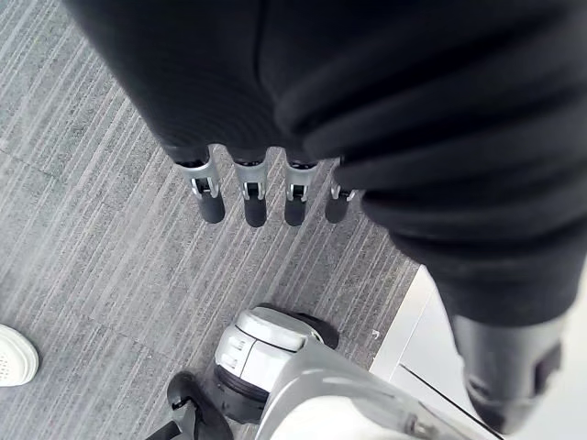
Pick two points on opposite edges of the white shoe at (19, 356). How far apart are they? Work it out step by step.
Physical size ≈ 10.1 cm
Edge pixels: (19, 333), (19, 385)
Size in the image = 385 - 333 = 52 px
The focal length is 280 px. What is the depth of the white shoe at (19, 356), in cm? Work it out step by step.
Distance from the camera = focal length × physical size / size in the image = 280 × 10.1 / 52 = 54.4 cm
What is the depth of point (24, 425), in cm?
54.5
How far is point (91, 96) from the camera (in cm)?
54.3
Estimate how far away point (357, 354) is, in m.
0.570
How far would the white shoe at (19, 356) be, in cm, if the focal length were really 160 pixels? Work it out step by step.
Distance from the camera = focal length × physical size / size in the image = 160 × 10.1 / 52 = 31.1 cm
